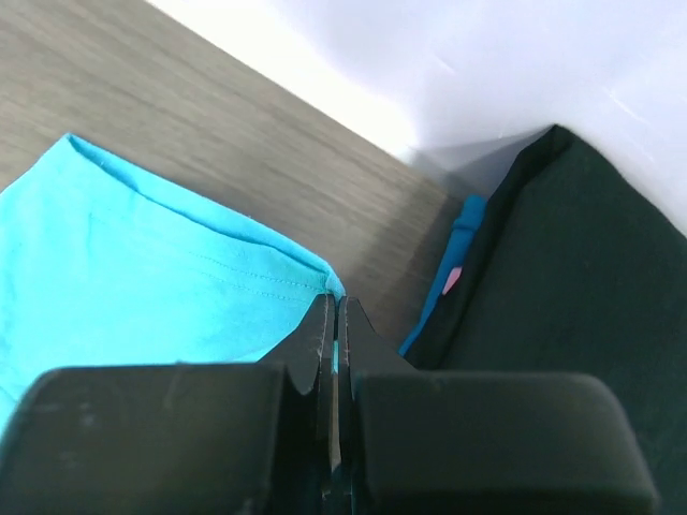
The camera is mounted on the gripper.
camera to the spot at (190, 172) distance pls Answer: Estimated at 7.7 in.
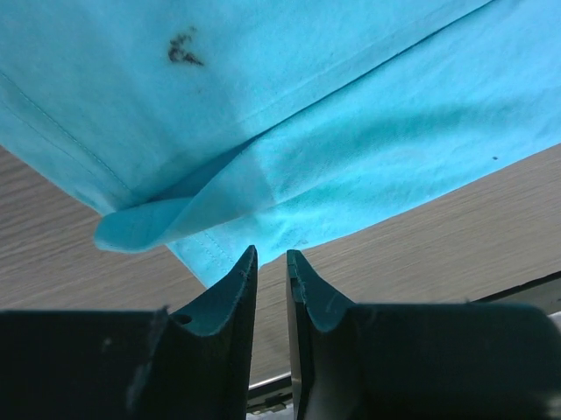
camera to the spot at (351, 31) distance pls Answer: Estimated at 4.7 in.
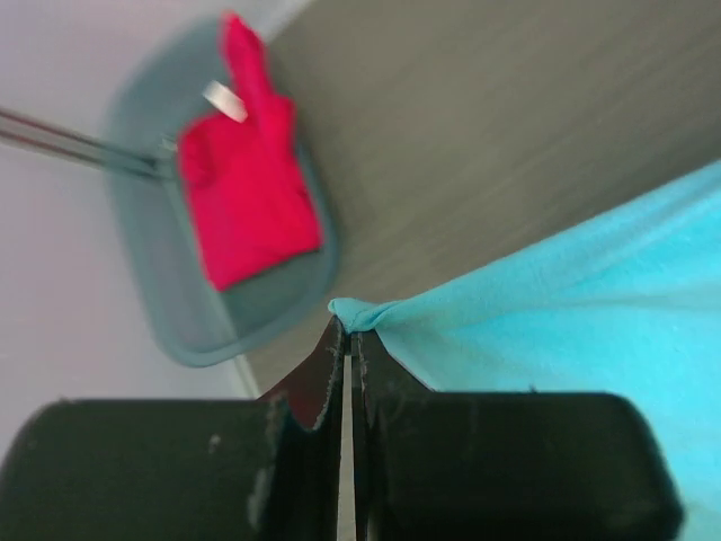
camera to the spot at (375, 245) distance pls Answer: Estimated at 18.6 in.
